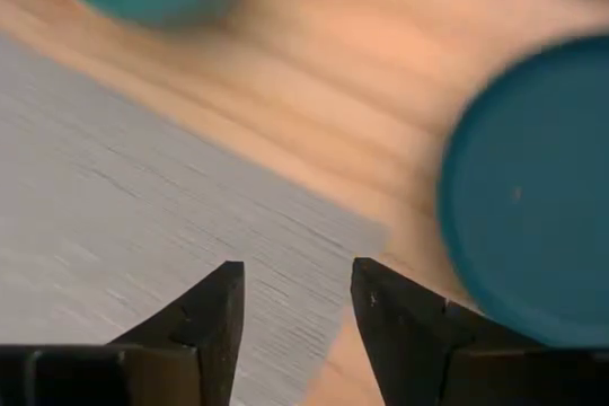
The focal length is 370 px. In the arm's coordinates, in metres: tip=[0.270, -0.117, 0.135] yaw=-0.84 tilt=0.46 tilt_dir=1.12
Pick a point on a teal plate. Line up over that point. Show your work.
Teal plate: at (535, 185)
Going straight down, the gripper lands at: (322, 247)
Error right in the image ≈ 0.131 m
Error up in the image ≈ 0.040 m
Image right, in the arm's axes = (cos(yaw), sin(yaw)) = (cos(-0.84), sin(-0.84)) = (0.667, -0.745)
Image up, in the arm's axes = (-sin(yaw), cos(yaw)) = (0.745, 0.667)
Move = error right × image right + error up × image up = 0.131 × (0.667, -0.745) + 0.040 × (0.745, 0.667) = (0.117, -0.071) m
Goal = tip + move = (0.270, -0.117) + (0.117, -0.071) = (0.387, -0.188) m
Length of the move = √(0.117² + (-0.071)²) = 0.137 m
Lined up to begin with (within 0.02 m)? 0.137 ≥ 0.02, so no
